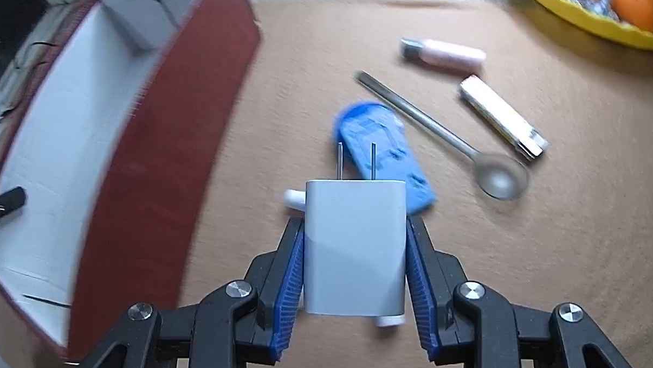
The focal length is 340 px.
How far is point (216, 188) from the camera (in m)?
0.247
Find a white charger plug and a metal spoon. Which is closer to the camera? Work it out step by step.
White charger plug: at (354, 246), depth ~ 10.7 cm
Metal spoon: at (440, 132), depth ~ 24.4 cm
Comparison: 10.7 < 24.4
Answer: white charger plug
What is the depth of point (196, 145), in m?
0.227
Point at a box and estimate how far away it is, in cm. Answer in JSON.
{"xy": [174, 143], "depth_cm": 20.1}
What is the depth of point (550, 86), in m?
0.260
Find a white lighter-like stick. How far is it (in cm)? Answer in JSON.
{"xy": [502, 114], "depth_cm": 24.0}
